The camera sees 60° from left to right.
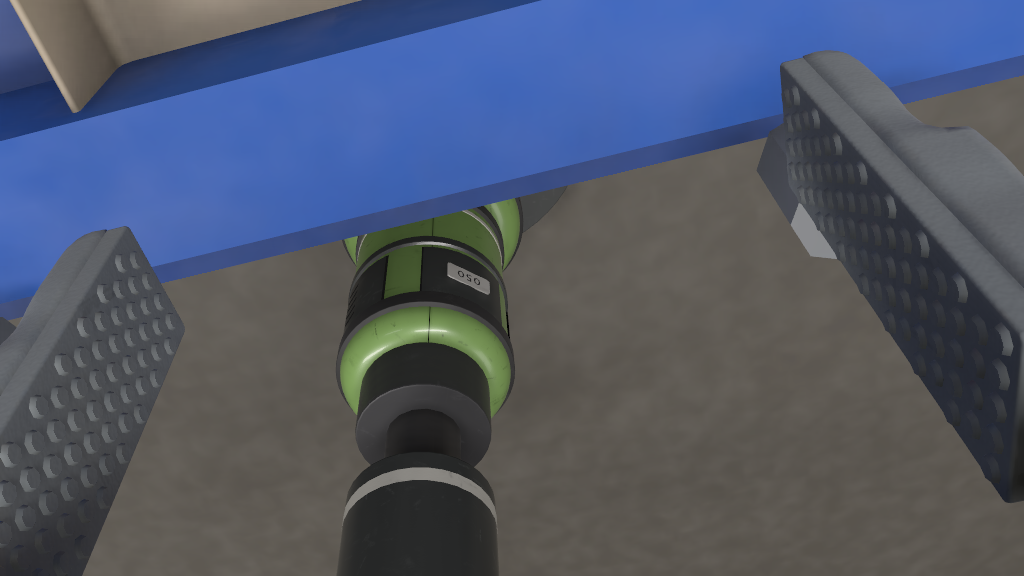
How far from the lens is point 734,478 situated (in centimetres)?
172.7

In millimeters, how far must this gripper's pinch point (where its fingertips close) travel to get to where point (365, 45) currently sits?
167

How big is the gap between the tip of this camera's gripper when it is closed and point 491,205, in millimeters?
836

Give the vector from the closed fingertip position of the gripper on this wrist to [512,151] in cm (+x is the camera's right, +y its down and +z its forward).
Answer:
(0.8, -3.5, 17.2)

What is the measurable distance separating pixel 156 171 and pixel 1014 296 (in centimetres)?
29.1

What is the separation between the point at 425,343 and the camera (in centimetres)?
74.8

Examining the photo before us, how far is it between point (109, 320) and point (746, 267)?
54.87 inches

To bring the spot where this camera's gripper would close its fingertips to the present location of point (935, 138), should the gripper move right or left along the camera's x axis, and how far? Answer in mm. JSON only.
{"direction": "right", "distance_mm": 58}

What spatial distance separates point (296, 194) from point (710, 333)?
1278mm

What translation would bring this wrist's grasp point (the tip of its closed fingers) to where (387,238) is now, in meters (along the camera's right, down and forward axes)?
(-0.113, -0.035, 0.723)

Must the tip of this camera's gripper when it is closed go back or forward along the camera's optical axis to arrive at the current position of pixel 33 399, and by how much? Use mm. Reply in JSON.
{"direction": "back", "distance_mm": 35}

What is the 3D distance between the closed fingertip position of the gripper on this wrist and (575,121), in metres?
0.175

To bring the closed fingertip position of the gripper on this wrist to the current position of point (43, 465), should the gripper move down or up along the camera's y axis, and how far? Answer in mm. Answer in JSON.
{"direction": "down", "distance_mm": 35}

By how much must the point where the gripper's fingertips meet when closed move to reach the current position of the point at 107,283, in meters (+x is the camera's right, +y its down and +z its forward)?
(-0.052, 0.013, -0.011)

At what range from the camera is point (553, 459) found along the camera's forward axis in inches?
65.80

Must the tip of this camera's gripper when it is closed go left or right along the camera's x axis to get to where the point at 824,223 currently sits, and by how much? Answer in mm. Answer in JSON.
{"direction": "right", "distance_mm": 53}

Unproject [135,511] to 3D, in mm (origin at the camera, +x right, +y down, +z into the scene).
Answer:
(-711, 422, 1687)

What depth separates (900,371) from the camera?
1597mm

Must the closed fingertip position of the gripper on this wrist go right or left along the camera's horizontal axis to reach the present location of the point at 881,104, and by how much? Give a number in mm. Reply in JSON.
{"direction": "right", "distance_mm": 56}

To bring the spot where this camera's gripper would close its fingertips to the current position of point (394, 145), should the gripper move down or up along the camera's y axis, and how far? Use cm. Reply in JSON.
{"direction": "up", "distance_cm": 3.7}
